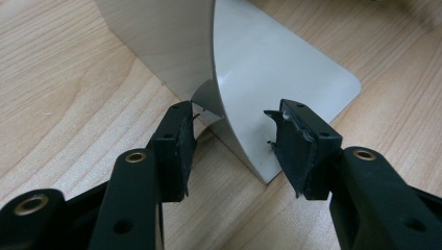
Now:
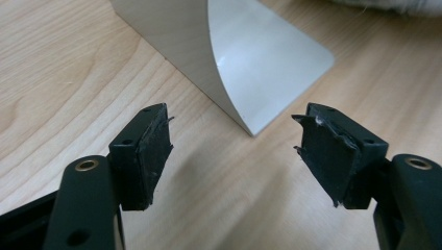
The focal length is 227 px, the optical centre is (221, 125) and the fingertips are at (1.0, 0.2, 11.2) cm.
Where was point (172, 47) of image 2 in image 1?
[172, 69]
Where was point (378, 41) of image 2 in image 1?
[409, 61]
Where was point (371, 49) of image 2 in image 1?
[402, 71]
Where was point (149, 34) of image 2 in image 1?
[146, 54]
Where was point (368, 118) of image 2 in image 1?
[405, 158]
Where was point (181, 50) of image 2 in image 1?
[183, 73]
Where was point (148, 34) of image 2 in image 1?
[145, 54]
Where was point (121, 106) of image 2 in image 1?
[109, 143]
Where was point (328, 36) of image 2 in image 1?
[352, 57]
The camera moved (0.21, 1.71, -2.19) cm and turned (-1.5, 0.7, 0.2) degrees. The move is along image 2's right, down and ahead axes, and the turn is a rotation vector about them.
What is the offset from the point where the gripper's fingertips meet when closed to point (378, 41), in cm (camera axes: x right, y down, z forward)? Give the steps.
Match in image 1: (409, 61)
Lens distortion: small
With the camera's turn undone = (409, 61) rotated by (1.5, -0.7, -0.2) degrees = (406, 55)
Disparity in x = 406 - 378 = 28 px
Pixels from centre = 406 - 221 = 185 px
Depth = (focal length × move right - pixels from centre × move ahead) / disparity = (227 × 0.21 - 185 × (-2.19)) / 28 = (47.67 - (-405.15)) / 28 = 452.82 / 28 = 16.2 cm
Right of the camera ≈ 11.4 cm
Down from the camera ≈ -6.1 cm
From the fingertips = (right, down, depth) - fingertips = (11.4, -6.1, 16.2) - (1.0, 0.2, 11.2) = (10.4, -6.3, 5.0) cm
Would the fingertips close on that exact spot? no
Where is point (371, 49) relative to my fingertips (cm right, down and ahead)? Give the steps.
Match in image 1: (402, 71)
Lens distortion: small
With the camera's turn undone = (402, 71) rotated by (1.5, -0.7, -0.2) degrees = (398, 65)
Disparity in x = 398 - 371 = 27 px
Pixels from centre = 398 - 221 = 177 px
Depth = (focal length × move right - pixels from centre × move ahead) / disparity = (227 × 0.21 - 177 × (-2.19)) / 27 = (47.67 - (-387.63)) / 27 = 435.3 / 27 = 16.1 cm
Right of the camera ≈ 10.8 cm
Down from the camera ≈ -5.5 cm
From the fingertips = (right, down, depth) - fingertips = (10.8, -5.5, 16.1) - (1.0, 0.2, 11.2) = (9.8, -5.7, 4.9) cm
Would the fingertips close on that exact spot? no
